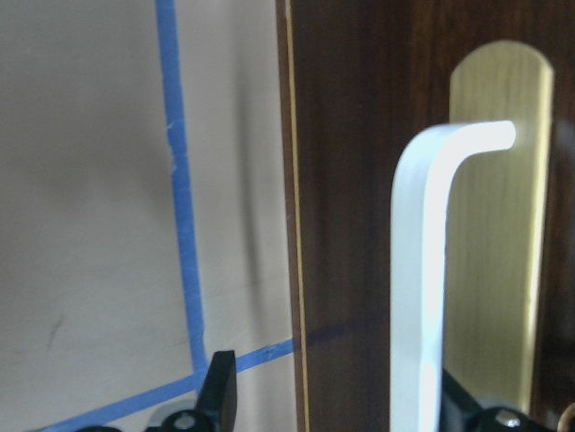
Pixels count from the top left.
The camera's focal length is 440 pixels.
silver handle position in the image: column 417, row 288
